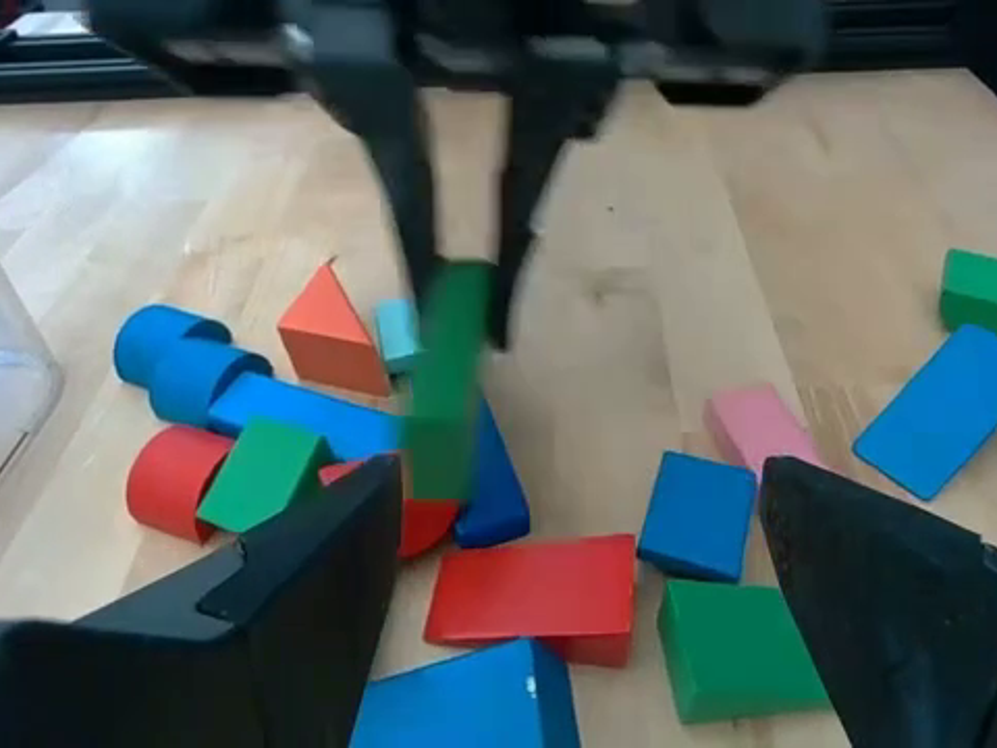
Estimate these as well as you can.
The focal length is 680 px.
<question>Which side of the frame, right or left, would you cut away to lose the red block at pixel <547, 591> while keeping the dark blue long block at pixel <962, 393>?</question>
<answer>left</answer>
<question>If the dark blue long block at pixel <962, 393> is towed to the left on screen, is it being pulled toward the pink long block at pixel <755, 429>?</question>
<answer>yes</answer>
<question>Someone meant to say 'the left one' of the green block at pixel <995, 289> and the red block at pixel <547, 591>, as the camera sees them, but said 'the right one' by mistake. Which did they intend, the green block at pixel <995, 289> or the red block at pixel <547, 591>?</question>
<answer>the red block</answer>
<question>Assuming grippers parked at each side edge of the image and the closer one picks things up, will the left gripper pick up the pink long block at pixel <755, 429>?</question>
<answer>no</answer>
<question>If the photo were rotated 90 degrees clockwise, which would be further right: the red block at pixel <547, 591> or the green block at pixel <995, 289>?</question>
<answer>the green block</answer>
